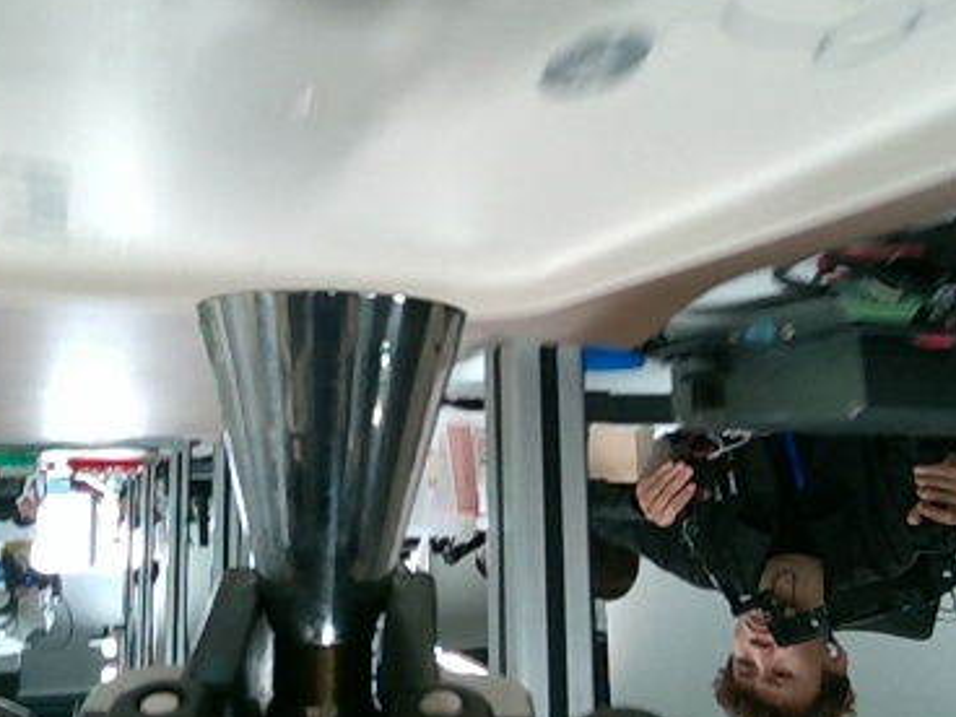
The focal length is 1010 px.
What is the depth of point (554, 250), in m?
0.337
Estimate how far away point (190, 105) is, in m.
0.198
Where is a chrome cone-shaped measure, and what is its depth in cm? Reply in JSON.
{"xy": [331, 377], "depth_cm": 13.4}
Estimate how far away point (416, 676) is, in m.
0.126
